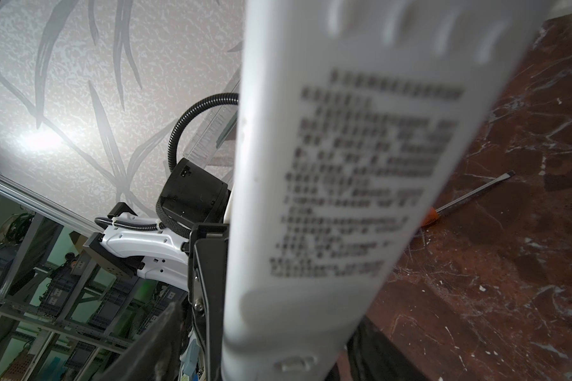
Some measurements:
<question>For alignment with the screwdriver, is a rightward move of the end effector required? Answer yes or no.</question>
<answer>yes</answer>
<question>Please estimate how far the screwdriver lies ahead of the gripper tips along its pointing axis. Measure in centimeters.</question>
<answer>around 21.4 centimetres</answer>
